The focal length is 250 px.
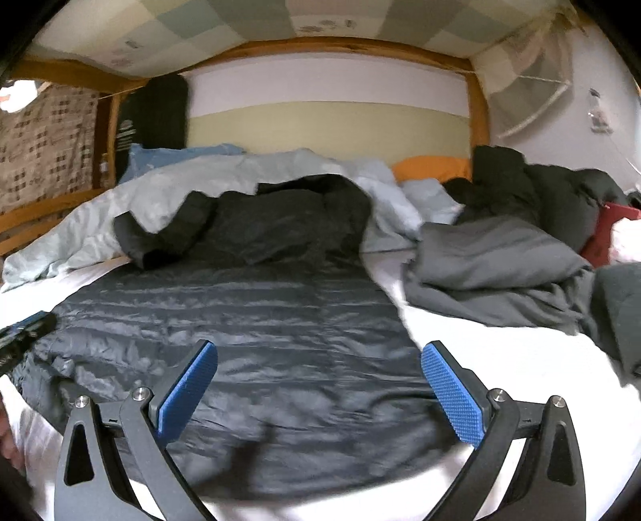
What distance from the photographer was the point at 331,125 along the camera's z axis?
98.6 centimetres

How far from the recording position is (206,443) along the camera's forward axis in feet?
0.41

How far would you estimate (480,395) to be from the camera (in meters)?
0.07

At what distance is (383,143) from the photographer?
101.0cm

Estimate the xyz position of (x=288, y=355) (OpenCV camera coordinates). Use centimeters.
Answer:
(-2.8, 7.4, 20.9)

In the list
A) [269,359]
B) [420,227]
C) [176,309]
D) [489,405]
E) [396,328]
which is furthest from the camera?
[420,227]

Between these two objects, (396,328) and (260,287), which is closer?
(396,328)

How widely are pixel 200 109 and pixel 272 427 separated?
1.34m

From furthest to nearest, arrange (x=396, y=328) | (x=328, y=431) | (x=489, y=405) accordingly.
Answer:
(x=396, y=328), (x=328, y=431), (x=489, y=405)

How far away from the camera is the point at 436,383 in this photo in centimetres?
9.4

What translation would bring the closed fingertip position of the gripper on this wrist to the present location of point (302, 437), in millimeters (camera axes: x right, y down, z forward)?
(-12, 71, 4)

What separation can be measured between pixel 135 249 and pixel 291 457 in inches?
19.94

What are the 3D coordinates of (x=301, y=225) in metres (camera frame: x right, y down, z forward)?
(-0.036, -0.092, 0.482)

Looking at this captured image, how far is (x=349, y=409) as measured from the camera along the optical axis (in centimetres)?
15.5

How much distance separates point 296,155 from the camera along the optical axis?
2.892ft

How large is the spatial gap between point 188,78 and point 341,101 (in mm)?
824

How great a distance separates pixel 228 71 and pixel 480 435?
4.616ft

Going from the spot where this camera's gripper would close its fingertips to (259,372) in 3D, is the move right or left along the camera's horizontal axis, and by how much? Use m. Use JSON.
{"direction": "left", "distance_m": 0.050}

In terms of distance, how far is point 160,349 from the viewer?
0.20m

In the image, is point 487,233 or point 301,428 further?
point 487,233

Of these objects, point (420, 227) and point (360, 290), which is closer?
point (360, 290)

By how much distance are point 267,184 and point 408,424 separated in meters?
0.65

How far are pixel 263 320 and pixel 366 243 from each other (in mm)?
372

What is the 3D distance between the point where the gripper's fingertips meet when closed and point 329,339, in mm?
109

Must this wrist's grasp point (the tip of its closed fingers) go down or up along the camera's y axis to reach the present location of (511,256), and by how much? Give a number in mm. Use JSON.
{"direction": "up", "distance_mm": 55}

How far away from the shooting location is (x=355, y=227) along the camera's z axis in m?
0.47

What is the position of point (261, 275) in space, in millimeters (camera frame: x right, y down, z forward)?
(-97, 7, 400)
